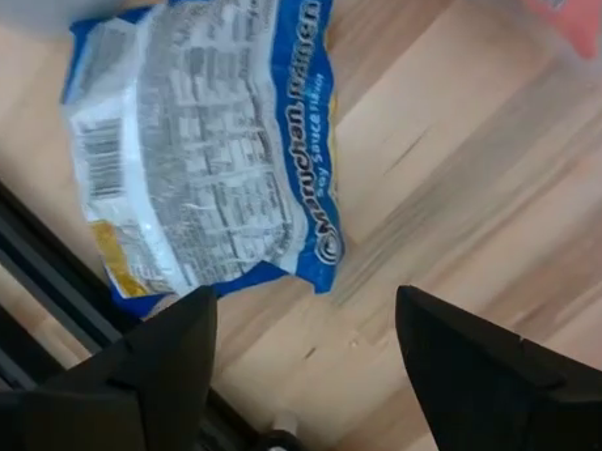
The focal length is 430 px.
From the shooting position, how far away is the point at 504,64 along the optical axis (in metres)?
0.182

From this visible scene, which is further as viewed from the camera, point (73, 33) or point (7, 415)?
point (73, 33)

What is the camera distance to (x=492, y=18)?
18.0 centimetres

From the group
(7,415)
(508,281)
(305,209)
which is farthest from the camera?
(508,281)

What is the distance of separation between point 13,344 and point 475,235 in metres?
0.237

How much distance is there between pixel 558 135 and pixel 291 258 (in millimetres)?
122

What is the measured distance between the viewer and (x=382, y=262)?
0.197 meters

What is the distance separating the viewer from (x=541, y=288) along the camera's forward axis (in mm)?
192

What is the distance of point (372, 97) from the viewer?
188mm

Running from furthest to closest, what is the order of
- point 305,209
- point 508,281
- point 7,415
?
point 508,281
point 305,209
point 7,415

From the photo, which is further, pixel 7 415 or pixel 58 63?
pixel 58 63

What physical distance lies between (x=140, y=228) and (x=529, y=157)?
162mm

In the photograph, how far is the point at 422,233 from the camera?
19.4cm

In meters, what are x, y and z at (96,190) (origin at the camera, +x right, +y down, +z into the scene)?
(-0.084, -0.014, 0.167)

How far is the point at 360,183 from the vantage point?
0.194 m

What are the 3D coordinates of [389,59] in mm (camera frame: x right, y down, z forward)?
(37, -71, 186)

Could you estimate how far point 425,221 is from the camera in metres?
0.193

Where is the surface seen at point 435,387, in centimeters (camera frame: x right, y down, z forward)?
(2.7, 3.3, 8.7)

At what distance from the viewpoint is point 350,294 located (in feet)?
0.659

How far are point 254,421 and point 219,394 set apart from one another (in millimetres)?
23

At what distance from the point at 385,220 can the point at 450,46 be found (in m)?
0.078

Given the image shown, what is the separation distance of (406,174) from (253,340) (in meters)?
0.107
